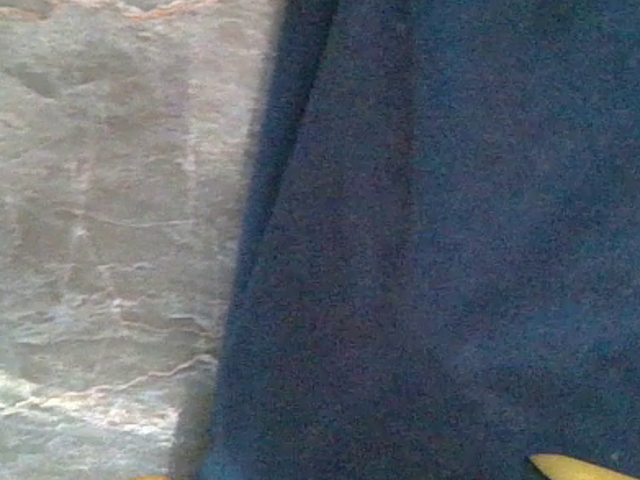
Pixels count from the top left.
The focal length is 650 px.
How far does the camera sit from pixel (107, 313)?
0.139 m
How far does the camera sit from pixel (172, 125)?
0.135 m
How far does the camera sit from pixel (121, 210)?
0.135 m
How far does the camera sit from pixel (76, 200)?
0.132 m
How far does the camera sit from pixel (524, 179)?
0.159 m
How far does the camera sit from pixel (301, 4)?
0.137 m
